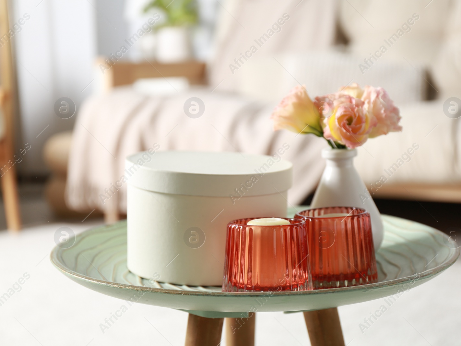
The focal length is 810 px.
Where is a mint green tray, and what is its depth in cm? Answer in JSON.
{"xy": [393, 265], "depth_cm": 82.9}
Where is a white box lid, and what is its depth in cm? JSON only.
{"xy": [208, 173], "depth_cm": 78.4}
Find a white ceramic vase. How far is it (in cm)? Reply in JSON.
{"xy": [346, 189], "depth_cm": 86.1}
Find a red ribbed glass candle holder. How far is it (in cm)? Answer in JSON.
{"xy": [266, 257], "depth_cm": 72.9}
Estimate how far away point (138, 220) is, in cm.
80.8
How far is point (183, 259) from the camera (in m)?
0.786
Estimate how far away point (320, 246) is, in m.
0.782
